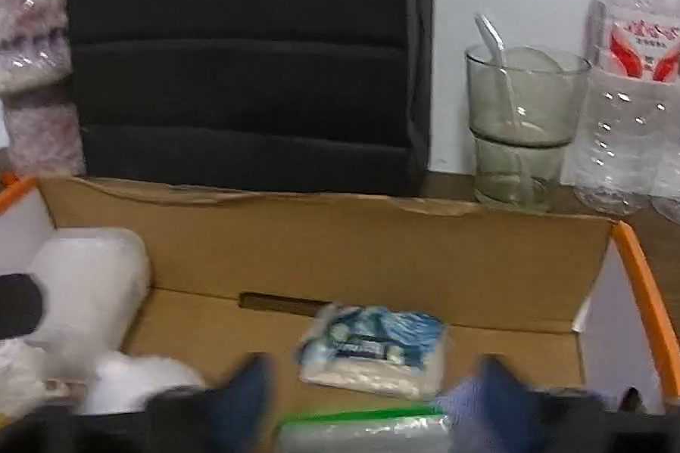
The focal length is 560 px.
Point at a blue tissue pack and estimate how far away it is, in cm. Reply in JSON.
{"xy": [375, 349], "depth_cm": 25.0}
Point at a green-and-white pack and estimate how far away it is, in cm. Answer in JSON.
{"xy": [364, 448], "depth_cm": 14.4}
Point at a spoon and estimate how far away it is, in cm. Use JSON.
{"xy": [491, 35], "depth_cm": 39.9}
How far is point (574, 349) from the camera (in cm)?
27.3
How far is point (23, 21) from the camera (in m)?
0.355
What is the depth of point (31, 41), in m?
0.367
